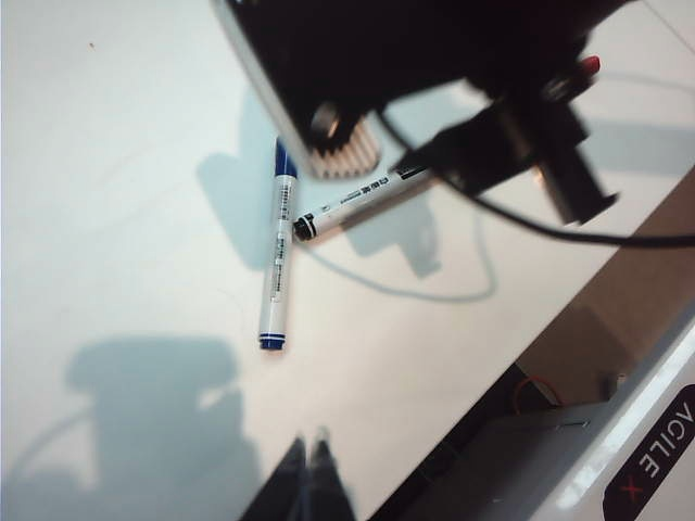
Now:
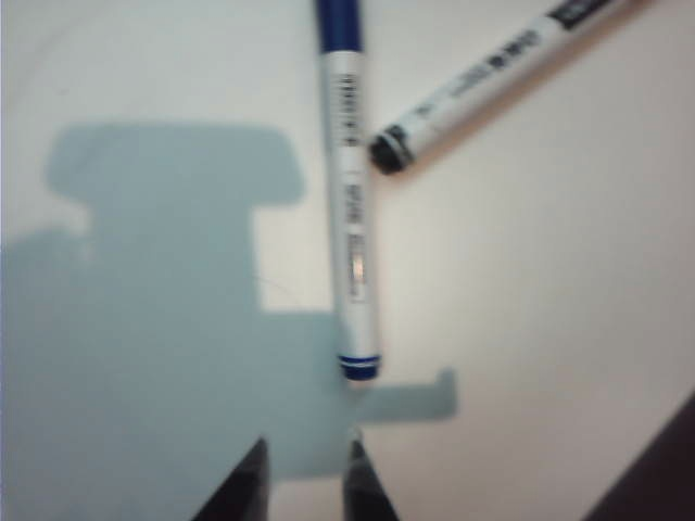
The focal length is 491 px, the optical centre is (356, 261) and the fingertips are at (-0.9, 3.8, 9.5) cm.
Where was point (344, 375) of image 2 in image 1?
[262, 345]
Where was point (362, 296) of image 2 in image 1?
[277, 298]
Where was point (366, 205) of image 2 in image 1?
[287, 252]
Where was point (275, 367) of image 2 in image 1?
[220, 341]
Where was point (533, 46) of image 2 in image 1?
[385, 184]
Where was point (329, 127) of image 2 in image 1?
[273, 211]
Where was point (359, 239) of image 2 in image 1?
[280, 267]
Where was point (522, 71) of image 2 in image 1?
[378, 195]
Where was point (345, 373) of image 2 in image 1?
[262, 344]
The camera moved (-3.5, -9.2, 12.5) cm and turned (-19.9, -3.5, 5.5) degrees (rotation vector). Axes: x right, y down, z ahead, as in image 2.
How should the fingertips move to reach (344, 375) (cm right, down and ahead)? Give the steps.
Same point in image 1: (262, 345)
Lens distortion: small
With the camera's turn undone = (262, 345) rotated by (19.9, 3.5, -5.5) degrees = (293, 180)
Parallax in y = 180 − 375 = -195 px
Pixels from centre = 180 − 261 = -81 px
Depth = (focal length × move down − pixels from centre × move ahead) / parallax = (491 × (-9.2) − (-81) × 12.5) / (-195) = (-4517.2 − (-1012.5)) / (-195) = -3504.7 / (-195) = 18.0 cm
Right of the camera = (x − centre x) × depth / focal length = (344 − 356) × 18.0 / 491 = -0.4 cm
Down from the camera = (y − centre y) × depth / focal length = (375 − 261) × 18.0 / 491 = 4.2 cm
From the fingertips = (right, down, depth) − fingertips = (-0.4, 4.2, 18.0) − (-0.9, 3.8, 9.5) = (0.5, 0.4, 8.5) cm
Between the fingers? no
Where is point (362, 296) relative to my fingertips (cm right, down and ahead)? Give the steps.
Same point in image 1: (277, 298)
Lens distortion: small
With the camera's turn undone = (277, 298) rotated by (19.9, 3.5, -5.5) degrees = (301, 131)
Parallax in y = 131 − 296 = -165 px
Pixels from centre = 131 − 261 = -130 px
Depth = (focal length × move down − pixels from centre × move ahead) / parallax = (491 × (-9.2) − (-130) × 12.5) / (-165) = (-4517.2 − (-1625)) / (-165) = -2892.2 / (-165) = 17.5 cm
Right of the camera = (x − centre x) × depth / focal length = (362 − 356) × 17.5 / 491 = 0.2 cm
Down from the camera = (y − centre y) × depth / focal length = (296 − 261) × 17.5 / 491 = 1.2 cm
From the fingertips = (right, down, depth) − fingertips = (0.2, 1.2, 17.5) − (-0.9, 3.8, 9.5) = (1.1, -2.6, 8.0) cm
Between the fingers? no
